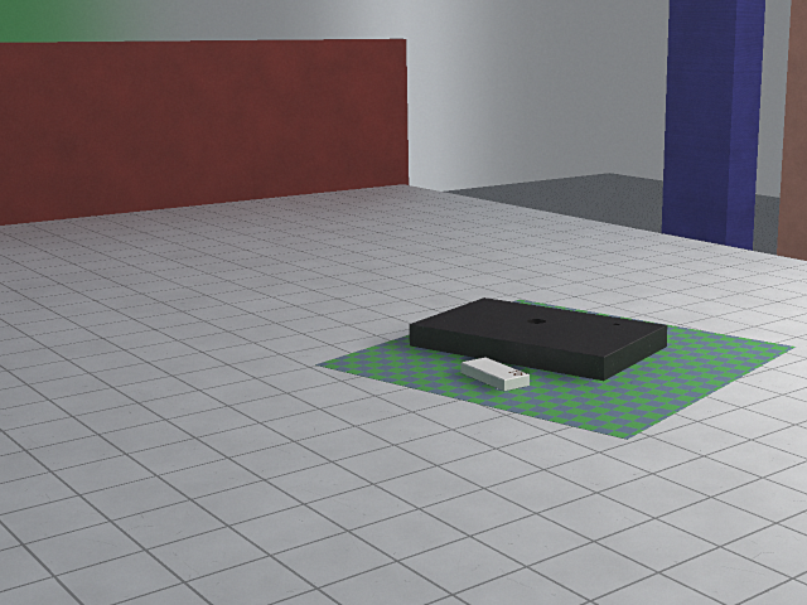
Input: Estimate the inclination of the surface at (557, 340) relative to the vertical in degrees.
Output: 90
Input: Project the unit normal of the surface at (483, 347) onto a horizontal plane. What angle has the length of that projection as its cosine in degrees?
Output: 0
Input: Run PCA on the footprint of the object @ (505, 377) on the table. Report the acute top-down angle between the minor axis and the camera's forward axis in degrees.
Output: 59
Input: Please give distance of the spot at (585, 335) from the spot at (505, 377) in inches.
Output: 4.5
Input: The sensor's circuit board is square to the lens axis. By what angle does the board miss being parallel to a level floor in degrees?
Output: 76
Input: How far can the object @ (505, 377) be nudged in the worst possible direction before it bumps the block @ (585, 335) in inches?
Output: 0.9
